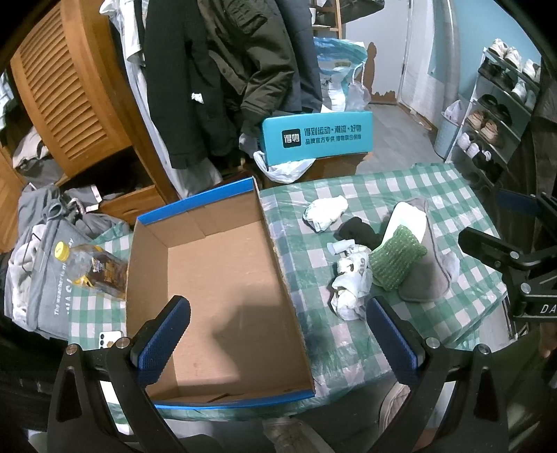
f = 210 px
Query: What's the camera depth reading for the surface at (456, 192)? Use cm.
Result: Approximately 42.4 cm
Query: Give me the range from the camera to the surface at (214, 181). Use cm.
Result: Approximately 87.5 cm
Query: camera to the surface at (271, 331) distance pls
Use cm.
Result: Approximately 30.7 cm
Query: Relative to the camera, is the surface at (287, 88) nearer than the surface at (408, 297)?
Result: No
Query: The surface at (399, 141) vs the surface at (201, 116): is the first one nearer the camera?
Result: No
Query: need distance the surface at (456, 192) to the surface at (399, 141)
Use cm.
Result: Approximately 94.7 cm
Query: What is the Euclidean distance between the surface at (214, 181) and the surface at (271, 331)? Use cm.
Result: Approximately 73.2 cm
